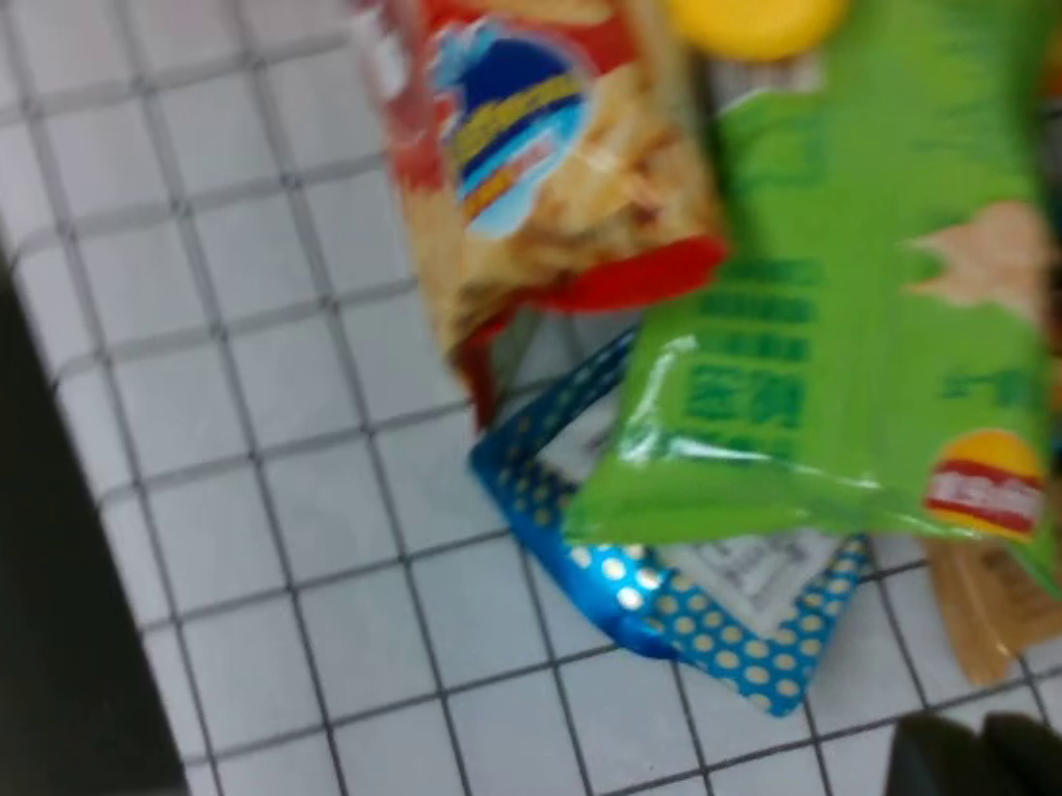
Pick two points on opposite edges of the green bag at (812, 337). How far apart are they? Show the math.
Actual size ~ 13.2 cm
Edges: (808, 525), (820, 53)
Size in pixels = sqrt((820 - 808)**2 + (525 - 53)**2) = 472 px
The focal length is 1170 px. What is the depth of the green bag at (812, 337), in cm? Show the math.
Distance from the camera = focal length * actual size / size in pixels = 1170 * 13.2 / 472 = 32.7 cm
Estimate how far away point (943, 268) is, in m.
0.311
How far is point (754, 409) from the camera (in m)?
0.313
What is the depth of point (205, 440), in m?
0.411
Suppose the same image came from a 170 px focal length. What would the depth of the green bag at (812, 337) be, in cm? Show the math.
Distance from the camera = focal length * actual size / size in pixels = 170 * 13.2 / 472 = 4.8 cm
